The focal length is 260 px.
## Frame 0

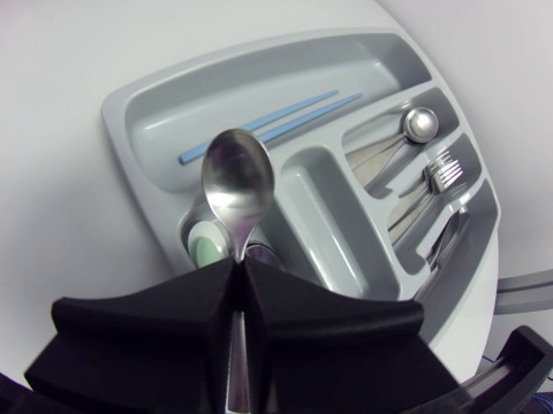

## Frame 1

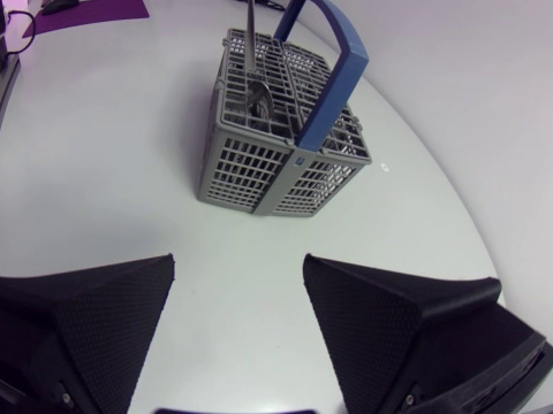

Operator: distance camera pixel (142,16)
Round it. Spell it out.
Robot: Forty-seven centimetres
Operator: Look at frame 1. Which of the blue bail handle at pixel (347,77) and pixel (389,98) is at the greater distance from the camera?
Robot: Pixel (389,98)
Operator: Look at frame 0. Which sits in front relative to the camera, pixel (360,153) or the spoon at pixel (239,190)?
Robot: The spoon at pixel (239,190)
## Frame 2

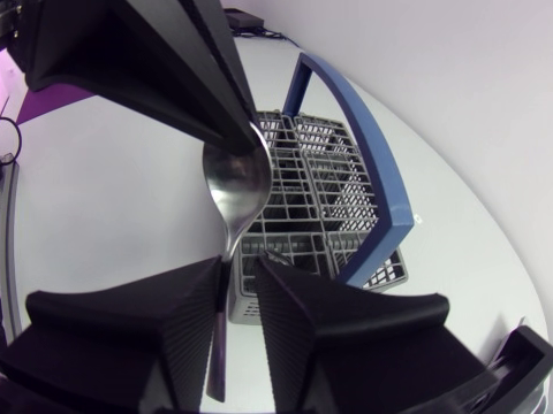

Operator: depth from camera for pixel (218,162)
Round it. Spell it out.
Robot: Ten centimetres
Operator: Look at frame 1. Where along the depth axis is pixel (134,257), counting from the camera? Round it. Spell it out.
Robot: Twenty-two centimetres
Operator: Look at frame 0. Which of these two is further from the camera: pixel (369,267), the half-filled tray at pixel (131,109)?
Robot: Pixel (369,267)
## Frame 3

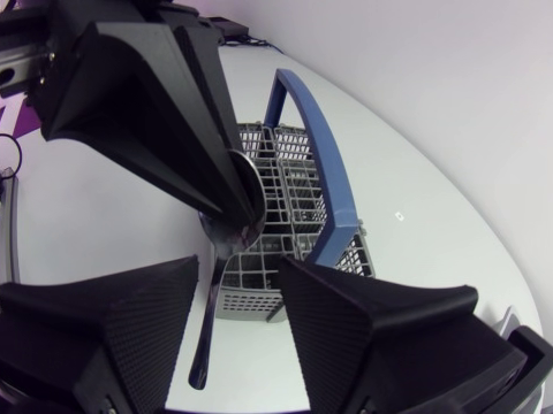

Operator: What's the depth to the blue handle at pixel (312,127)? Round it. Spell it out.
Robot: Eighteen centimetres
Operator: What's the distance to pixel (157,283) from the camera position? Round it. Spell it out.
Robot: Seven centimetres
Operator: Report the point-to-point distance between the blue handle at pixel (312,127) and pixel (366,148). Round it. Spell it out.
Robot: Forty-three centimetres
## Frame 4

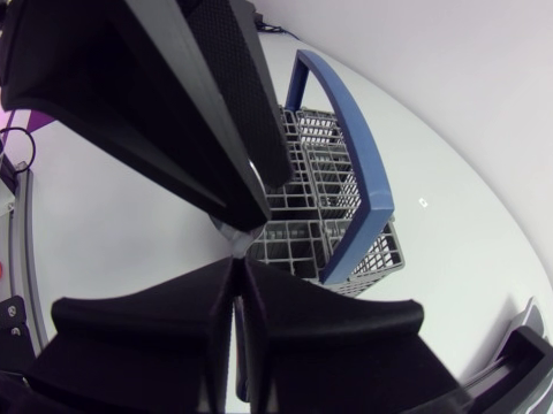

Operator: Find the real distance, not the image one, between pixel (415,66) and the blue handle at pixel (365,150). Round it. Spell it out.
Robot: Sixty-one centimetres
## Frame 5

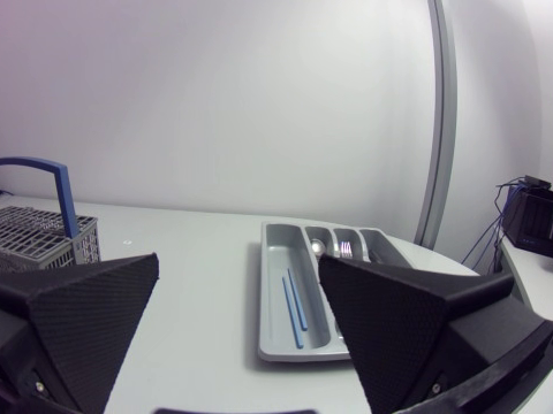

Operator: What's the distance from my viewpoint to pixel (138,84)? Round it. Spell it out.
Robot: Sixty-six centimetres
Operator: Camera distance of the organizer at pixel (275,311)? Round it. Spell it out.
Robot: Thirty-seven centimetres
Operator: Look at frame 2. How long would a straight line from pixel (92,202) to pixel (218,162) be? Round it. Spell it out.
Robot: Thirty-one centimetres
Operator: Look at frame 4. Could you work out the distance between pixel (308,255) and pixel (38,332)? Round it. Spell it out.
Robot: Thirty-three centimetres
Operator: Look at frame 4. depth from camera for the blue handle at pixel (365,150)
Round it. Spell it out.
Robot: Fifteen centimetres
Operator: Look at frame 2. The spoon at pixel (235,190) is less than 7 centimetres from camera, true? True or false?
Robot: False
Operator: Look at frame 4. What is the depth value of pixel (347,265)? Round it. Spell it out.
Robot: Eighteen centimetres
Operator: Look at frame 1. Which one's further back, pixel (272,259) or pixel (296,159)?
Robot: Pixel (272,259)
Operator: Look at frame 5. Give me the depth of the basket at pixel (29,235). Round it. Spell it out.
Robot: Twenty-two centimetres
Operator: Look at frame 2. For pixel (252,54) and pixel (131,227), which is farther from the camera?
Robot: Pixel (252,54)
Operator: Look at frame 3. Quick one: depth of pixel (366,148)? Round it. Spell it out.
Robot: Fifty-six centimetres
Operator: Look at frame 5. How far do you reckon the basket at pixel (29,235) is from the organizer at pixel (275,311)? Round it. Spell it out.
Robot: Thirty-six centimetres
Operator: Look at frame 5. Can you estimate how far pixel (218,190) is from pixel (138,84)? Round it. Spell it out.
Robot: Forty-two centimetres
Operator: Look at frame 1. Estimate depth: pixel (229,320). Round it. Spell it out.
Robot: Twenty-three centimetres
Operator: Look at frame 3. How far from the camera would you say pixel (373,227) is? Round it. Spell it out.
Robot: Forty-three centimetres
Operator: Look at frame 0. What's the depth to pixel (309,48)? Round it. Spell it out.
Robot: Twenty centimetres
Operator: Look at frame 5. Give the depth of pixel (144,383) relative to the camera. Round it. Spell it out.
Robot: Twenty centimetres
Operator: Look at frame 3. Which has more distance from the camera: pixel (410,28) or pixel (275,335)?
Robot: Pixel (410,28)
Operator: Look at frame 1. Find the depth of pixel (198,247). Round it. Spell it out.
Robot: Twenty-five centimetres
